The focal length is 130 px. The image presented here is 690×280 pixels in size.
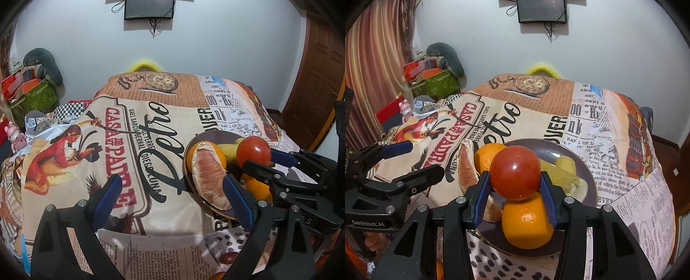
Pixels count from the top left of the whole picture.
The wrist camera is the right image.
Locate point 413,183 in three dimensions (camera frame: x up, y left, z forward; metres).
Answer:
(-0.033, 0.081, 0.081)

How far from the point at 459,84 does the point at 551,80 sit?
137.8 centimetres

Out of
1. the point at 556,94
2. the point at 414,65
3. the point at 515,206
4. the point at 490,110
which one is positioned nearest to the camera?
the point at 515,206

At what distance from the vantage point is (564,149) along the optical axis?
0.748 ft

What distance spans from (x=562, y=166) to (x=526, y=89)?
0.332 m

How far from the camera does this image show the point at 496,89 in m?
0.430

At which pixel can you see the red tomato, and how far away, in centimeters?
[515, 172], 10.1 centimeters

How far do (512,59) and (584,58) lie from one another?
66.1 cm

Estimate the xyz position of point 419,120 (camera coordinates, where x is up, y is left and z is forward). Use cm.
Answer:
(6.6, 27.4, 31.7)

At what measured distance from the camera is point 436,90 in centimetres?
115.6

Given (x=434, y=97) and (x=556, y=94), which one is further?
(x=434, y=97)

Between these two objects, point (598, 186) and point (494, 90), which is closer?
point (598, 186)

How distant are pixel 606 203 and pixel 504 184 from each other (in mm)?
172

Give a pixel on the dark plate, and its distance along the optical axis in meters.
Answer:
(580, 167), 0.200 meters

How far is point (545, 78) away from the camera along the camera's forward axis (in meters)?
0.483

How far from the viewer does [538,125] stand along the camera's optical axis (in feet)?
1.057

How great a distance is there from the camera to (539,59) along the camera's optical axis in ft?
3.316

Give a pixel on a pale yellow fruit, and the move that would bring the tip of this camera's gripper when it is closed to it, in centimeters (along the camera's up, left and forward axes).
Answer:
(562, 172), offset (0.4, -5.3, 1.0)

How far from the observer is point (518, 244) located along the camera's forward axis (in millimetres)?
106

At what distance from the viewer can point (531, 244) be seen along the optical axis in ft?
0.332
